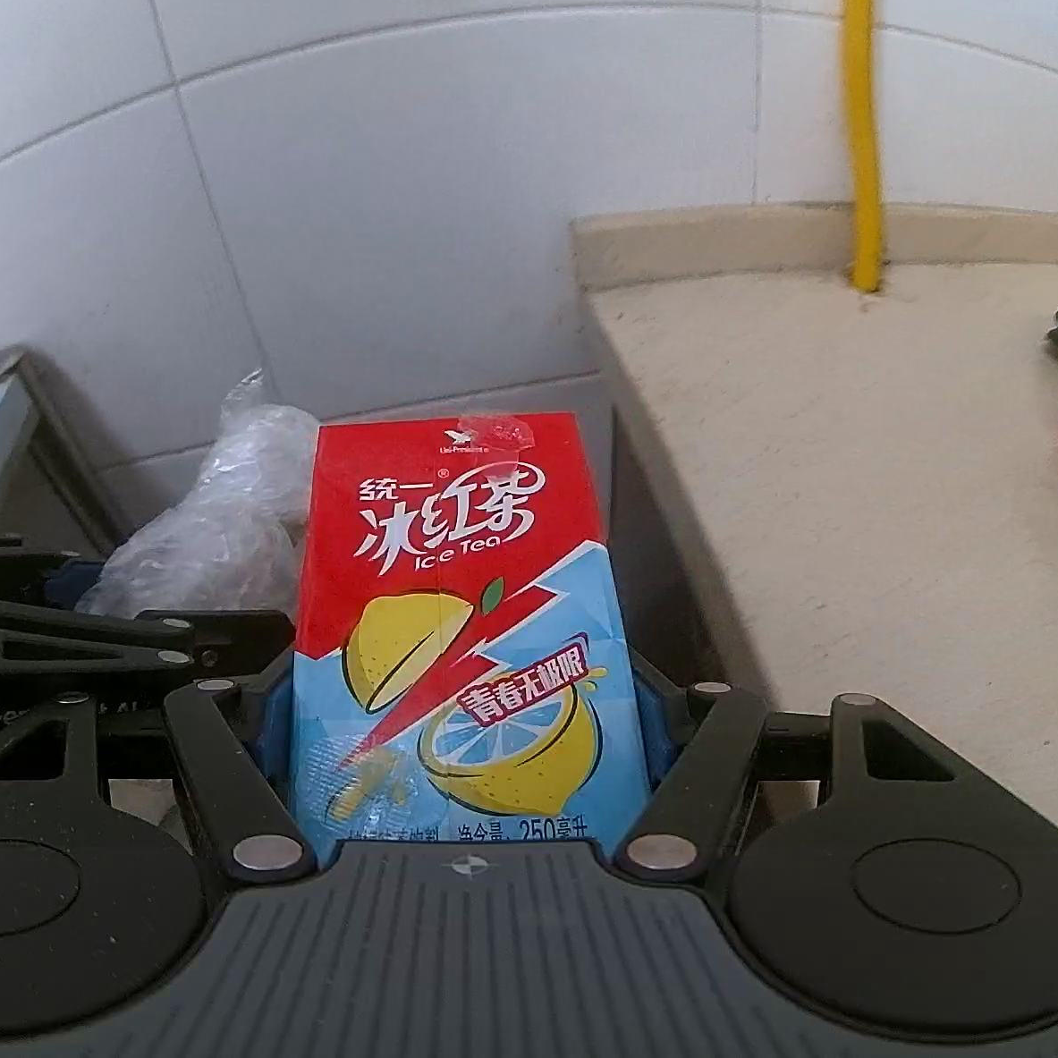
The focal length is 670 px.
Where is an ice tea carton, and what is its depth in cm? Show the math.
Position in the image: (462, 576)
Edge pixels: (295, 642), (622, 628)
Size in the image = √((622 - 295)² + (642 - 628)²) = 327 px
Actual size ≈ 6.0 cm
Depth = focal length · actual size / size in the image = 670 · 6.0 / 327 = 12.3 cm
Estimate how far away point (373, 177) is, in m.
0.341
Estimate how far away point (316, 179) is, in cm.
33.7
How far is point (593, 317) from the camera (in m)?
0.377
